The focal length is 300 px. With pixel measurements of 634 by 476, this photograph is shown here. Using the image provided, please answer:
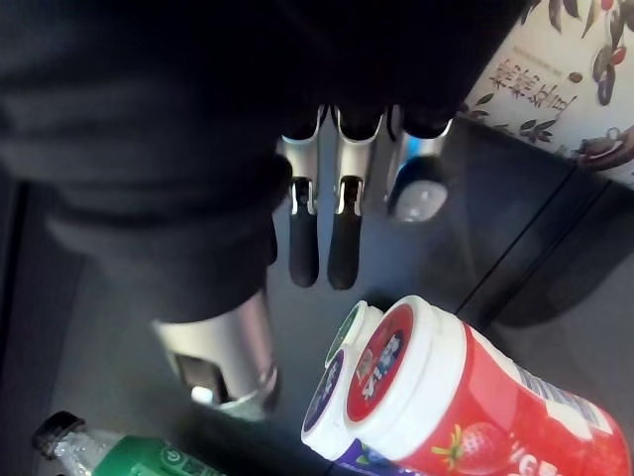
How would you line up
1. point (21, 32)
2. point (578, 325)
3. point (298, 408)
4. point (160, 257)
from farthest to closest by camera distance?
point (298, 408)
point (578, 325)
point (160, 257)
point (21, 32)

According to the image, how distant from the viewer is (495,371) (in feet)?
0.385

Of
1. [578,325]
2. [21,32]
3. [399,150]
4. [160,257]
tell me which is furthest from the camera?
[578,325]

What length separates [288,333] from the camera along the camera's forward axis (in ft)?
0.837

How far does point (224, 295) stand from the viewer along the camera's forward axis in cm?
6.7

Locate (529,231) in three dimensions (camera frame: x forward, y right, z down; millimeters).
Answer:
(195, 143, -11)

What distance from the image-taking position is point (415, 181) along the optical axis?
0.106 meters

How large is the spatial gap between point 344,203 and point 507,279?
14.1 cm

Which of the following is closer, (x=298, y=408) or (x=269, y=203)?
(x=269, y=203)

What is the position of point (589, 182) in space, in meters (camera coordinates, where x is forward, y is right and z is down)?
(0.180, 0.170, -0.040)

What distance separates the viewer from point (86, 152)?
0.148 ft

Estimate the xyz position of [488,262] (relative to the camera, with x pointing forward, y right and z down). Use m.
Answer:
(0.205, 0.123, 0.009)

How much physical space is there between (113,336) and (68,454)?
0.342 ft

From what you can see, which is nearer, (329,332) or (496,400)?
(496,400)

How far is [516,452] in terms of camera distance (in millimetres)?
111

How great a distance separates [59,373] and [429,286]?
0.382 metres

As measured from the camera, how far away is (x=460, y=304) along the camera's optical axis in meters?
0.216

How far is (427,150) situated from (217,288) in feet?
0.278

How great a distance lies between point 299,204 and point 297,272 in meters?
0.034

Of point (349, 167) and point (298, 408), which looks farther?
point (298, 408)

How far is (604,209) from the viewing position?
0.595ft

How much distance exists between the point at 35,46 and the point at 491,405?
0.152 metres

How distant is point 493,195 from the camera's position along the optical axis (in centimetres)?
19.5
